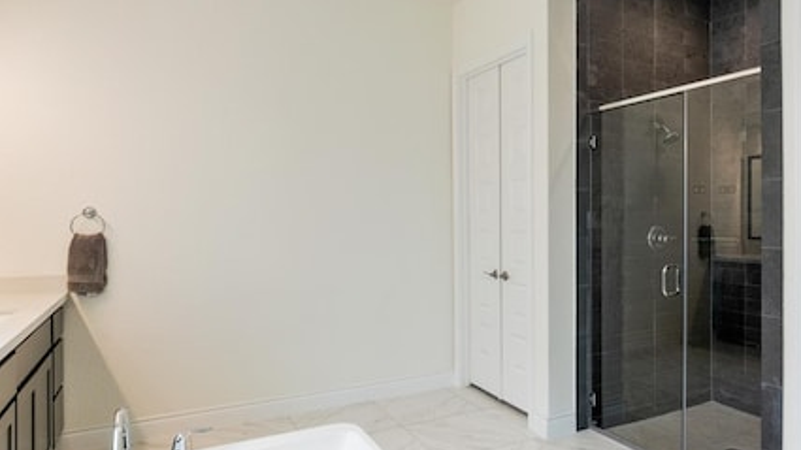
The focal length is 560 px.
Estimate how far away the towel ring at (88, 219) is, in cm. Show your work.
Edges: (68, 224), (107, 224)
True size ≈ 21.3 cm
Apparent size = 107 − 68 = 39 px
Distance = focal length × true size ÷ apparent size = 560 × 21.3 ÷ 39 = 305.8 cm
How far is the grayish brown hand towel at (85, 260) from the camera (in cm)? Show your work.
Edges: (85, 233), (85, 295)
True size ≈ 33.9 cm
Apparent size = 295 − 233 = 62 px
Distance = focal length × true size ÷ apparent size = 560 × 33.9 ÷ 62 = 306.2 cm
